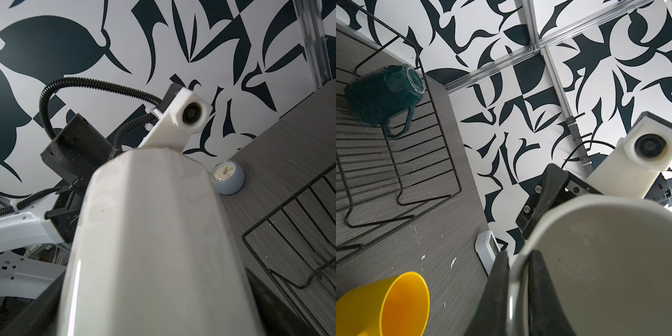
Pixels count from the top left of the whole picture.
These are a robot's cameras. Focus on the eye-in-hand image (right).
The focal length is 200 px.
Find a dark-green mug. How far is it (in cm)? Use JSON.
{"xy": [384, 95], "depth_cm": 34.8}
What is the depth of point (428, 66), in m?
0.743
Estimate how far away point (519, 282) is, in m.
0.078
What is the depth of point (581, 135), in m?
0.820
